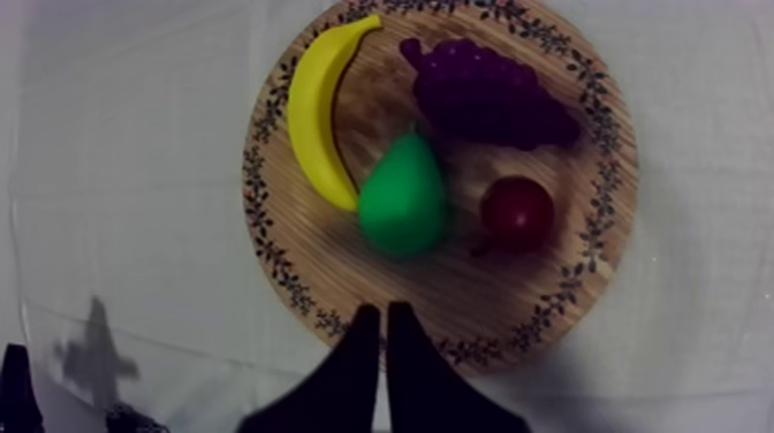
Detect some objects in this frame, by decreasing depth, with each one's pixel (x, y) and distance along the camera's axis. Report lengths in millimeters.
round wooden plate: [491, 313]; 311 mm
yellow toy banana: [316, 80]; 309 mm
green toy pear: [402, 212]; 278 mm
dark red toy fruit: [516, 212]; 269 mm
purple toy grapes: [468, 91]; 266 mm

